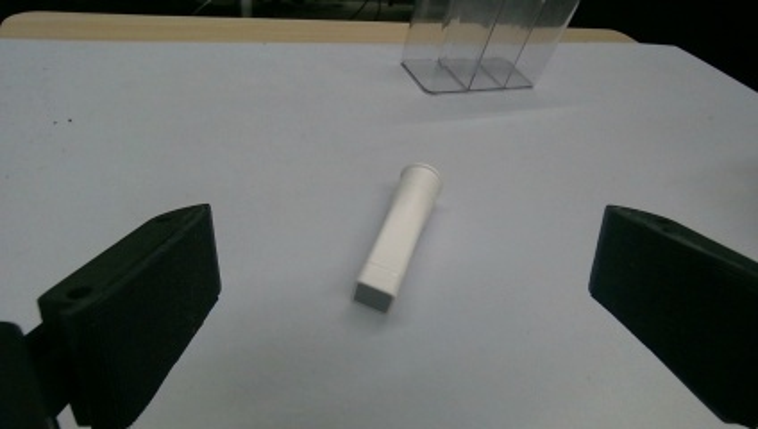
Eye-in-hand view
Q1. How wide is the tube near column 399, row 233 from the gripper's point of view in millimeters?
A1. 19

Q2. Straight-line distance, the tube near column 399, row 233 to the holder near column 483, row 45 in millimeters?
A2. 217

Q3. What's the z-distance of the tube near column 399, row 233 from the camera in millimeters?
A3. 197

